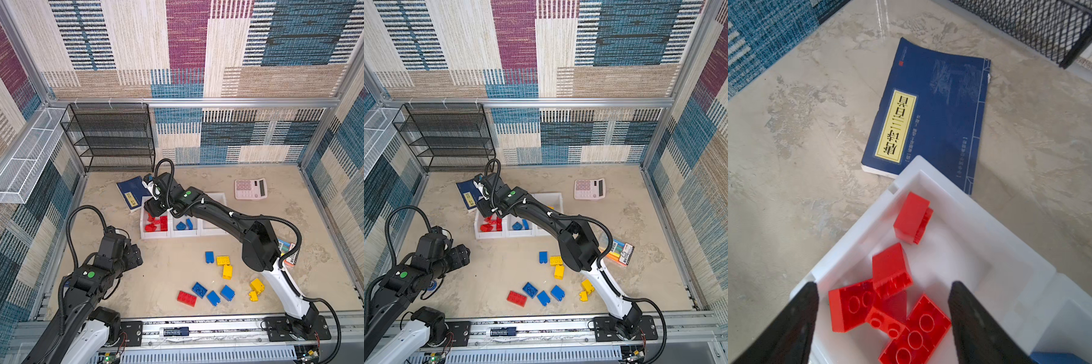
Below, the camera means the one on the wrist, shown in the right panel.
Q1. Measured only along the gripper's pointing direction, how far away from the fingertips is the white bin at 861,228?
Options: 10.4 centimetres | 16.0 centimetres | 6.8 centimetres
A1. 6.8 centimetres

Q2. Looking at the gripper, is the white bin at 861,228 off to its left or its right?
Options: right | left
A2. left

